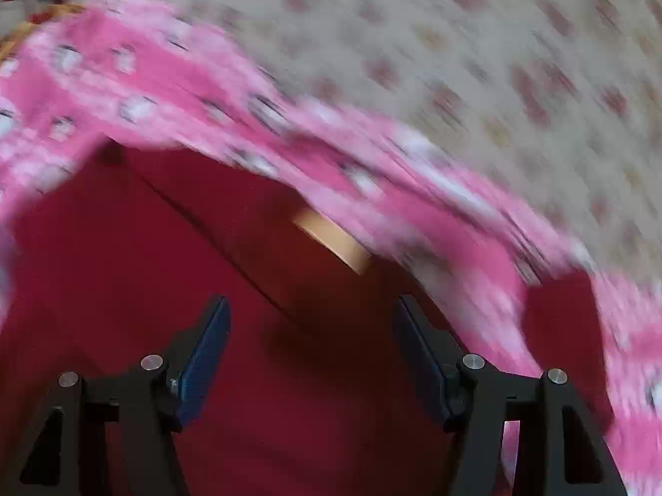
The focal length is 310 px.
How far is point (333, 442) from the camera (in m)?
0.15
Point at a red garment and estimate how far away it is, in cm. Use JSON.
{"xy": [185, 258], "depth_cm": 20.4}
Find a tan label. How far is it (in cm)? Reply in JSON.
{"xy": [333, 240], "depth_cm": 23.7}
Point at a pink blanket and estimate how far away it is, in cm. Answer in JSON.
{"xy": [144, 82], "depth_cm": 34.0}
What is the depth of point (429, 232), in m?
0.25
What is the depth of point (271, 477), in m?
0.14
